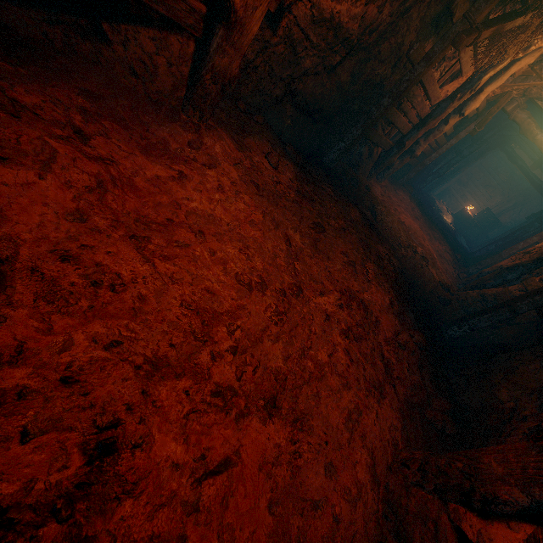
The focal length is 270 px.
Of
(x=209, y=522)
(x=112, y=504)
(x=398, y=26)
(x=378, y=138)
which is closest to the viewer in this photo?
(x=112, y=504)

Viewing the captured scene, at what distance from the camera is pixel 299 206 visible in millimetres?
3865

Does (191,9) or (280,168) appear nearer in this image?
(191,9)

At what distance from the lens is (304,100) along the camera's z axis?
468 cm

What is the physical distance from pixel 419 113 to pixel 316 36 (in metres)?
4.02

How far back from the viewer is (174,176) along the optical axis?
251 centimetres

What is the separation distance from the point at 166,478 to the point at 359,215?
14.9ft

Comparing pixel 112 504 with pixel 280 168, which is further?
pixel 280 168

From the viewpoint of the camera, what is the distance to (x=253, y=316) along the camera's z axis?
7.26 feet

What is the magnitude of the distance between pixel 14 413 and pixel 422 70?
6.48 metres

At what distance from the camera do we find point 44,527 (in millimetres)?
968

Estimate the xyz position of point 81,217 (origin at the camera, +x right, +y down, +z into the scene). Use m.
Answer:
(-1.24, -0.35, 1.77)

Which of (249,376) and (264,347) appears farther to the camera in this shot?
(264,347)

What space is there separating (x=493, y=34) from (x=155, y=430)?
7061mm

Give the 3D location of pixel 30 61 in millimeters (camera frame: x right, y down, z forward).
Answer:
(-1900, -1659, 2145)

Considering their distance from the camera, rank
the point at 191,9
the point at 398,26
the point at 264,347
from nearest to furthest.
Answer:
the point at 264,347
the point at 191,9
the point at 398,26

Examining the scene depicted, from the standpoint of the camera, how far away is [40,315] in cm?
135

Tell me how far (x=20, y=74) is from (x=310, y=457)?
3476mm

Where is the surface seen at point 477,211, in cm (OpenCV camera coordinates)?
(1445, -420, 1906)

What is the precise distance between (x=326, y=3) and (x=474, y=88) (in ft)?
16.1

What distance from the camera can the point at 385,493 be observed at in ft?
6.86

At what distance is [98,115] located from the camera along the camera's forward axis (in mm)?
2363

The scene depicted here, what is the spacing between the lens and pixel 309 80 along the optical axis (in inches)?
176
